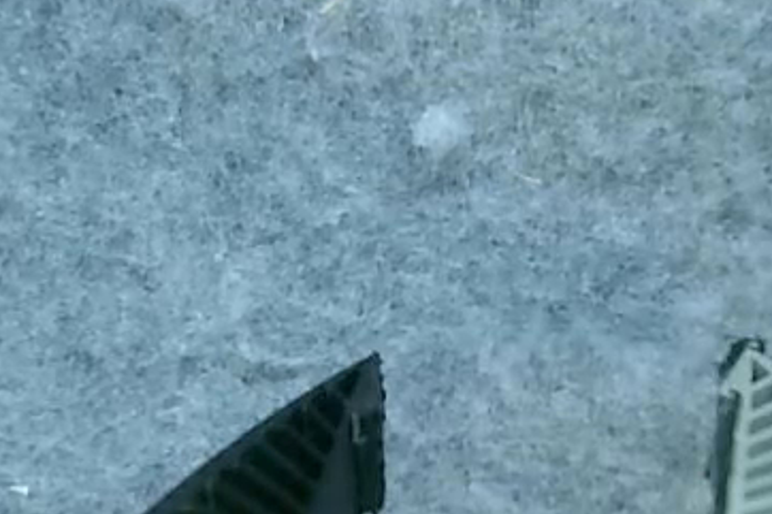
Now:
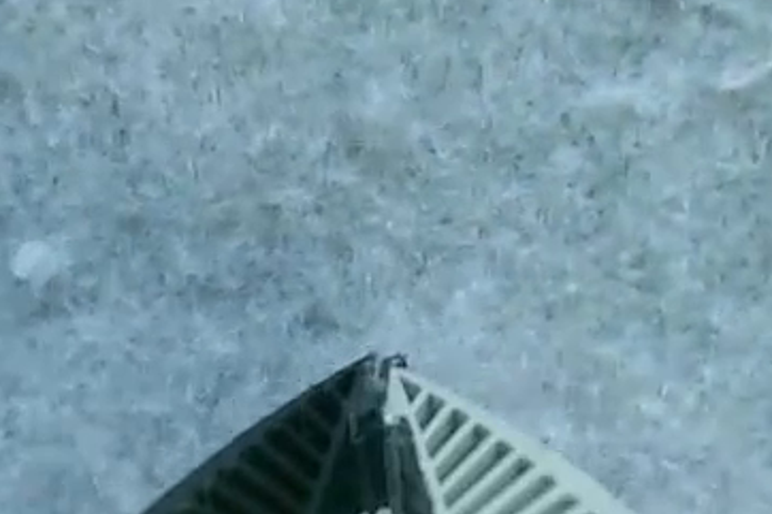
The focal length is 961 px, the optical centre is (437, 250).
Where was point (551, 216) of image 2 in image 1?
out of view
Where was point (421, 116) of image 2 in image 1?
out of view
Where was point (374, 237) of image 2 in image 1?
out of view
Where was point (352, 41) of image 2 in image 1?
out of view
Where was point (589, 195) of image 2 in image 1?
out of view
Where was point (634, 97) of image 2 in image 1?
out of view
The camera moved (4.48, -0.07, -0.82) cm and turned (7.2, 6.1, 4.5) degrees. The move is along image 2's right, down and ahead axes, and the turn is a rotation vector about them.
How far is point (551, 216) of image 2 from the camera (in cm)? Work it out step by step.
Same point in image 1: out of view, so can't triangulate
Estimated depth ~ 14.5 cm
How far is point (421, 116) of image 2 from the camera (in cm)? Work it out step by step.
Same point in image 1: out of view, so can't triangulate
Estimated depth ~ 14.6 cm
